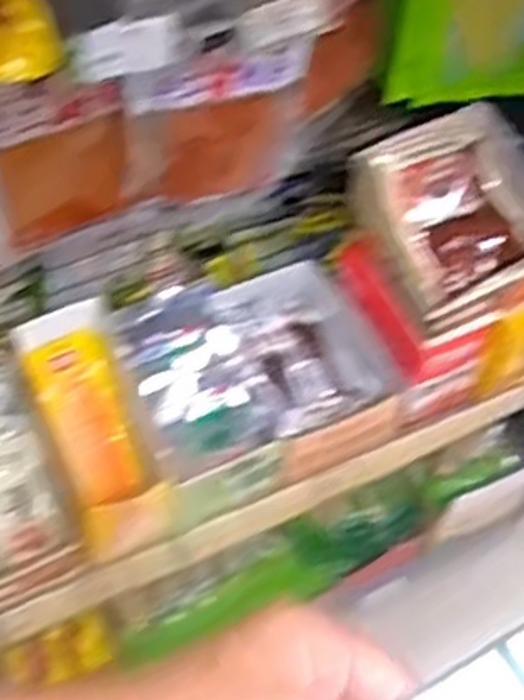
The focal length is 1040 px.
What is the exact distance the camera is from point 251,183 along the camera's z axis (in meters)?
0.936

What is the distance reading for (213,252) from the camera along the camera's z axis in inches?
48.96

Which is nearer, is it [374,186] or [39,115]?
[39,115]

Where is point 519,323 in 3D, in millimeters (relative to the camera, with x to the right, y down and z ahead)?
(275, -30, 1146)

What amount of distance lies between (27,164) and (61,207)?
0.058 m

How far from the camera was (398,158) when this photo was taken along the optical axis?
1.075 metres

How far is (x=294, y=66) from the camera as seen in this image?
84.0 centimetres

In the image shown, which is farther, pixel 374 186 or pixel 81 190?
pixel 374 186

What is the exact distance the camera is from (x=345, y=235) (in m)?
1.239

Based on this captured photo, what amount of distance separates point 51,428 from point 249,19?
1.740ft

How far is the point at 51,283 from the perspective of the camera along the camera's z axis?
110.8 cm

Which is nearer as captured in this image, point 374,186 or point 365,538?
point 374,186

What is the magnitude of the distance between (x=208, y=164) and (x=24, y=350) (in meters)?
0.281

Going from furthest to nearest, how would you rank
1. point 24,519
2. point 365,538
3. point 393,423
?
point 365,538 → point 393,423 → point 24,519

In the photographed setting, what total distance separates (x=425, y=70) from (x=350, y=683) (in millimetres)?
740

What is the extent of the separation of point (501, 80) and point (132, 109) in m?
0.401

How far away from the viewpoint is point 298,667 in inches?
14.62

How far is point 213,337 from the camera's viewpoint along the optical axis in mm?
1095

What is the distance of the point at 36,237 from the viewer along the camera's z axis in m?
0.880

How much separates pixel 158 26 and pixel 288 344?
60.2cm

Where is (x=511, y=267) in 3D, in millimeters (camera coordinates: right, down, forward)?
(248, -83, 1060)

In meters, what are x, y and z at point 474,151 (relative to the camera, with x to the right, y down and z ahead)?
(0.221, -0.208, 1.094)

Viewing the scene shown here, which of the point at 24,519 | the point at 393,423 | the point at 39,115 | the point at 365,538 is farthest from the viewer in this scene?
the point at 365,538
